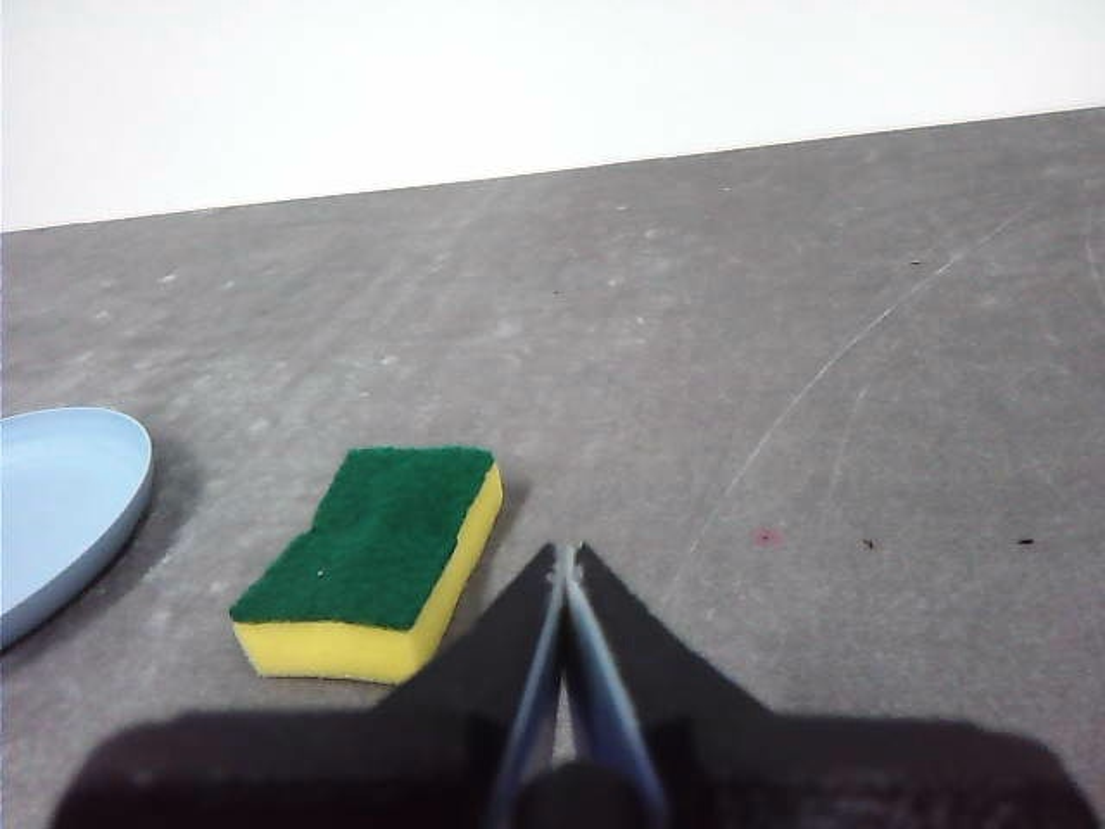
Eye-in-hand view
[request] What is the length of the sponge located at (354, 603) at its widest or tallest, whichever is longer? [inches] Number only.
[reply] 4.3
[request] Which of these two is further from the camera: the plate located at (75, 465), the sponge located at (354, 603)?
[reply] plate
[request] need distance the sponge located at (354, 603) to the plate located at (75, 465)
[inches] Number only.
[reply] 9.8
